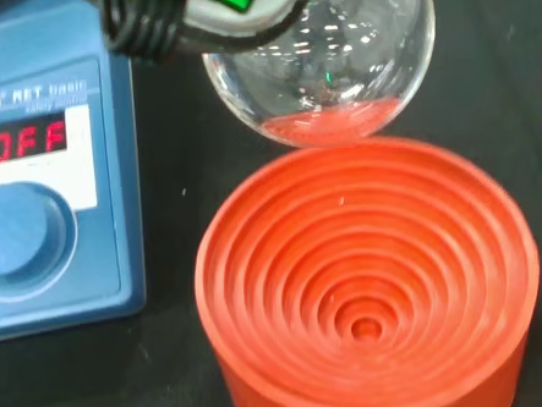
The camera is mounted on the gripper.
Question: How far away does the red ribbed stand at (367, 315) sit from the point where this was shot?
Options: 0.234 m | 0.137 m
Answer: 0.234 m

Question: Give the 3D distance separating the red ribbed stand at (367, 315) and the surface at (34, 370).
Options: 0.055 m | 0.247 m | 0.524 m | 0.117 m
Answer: 0.117 m

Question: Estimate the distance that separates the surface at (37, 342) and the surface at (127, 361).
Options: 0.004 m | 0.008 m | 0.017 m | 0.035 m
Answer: 0.035 m

